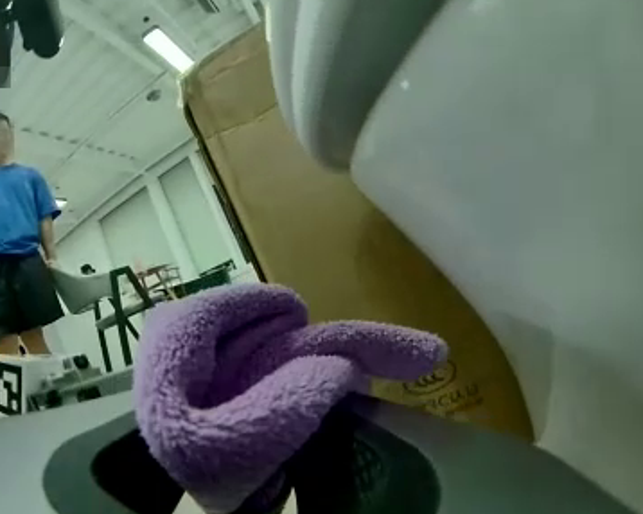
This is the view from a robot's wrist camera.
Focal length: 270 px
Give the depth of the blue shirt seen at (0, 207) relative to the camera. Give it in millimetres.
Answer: It's about 652 millimetres away.
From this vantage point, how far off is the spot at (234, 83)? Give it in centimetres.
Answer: Roughly 29 centimetres from the viewpoint.
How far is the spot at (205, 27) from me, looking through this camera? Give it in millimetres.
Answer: I'd estimate 2181 millimetres.
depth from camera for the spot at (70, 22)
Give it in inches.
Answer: The camera is 47 inches from the spot at (70, 22).
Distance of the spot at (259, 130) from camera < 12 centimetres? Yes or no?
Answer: no
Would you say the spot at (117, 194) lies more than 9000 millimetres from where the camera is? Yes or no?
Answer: no
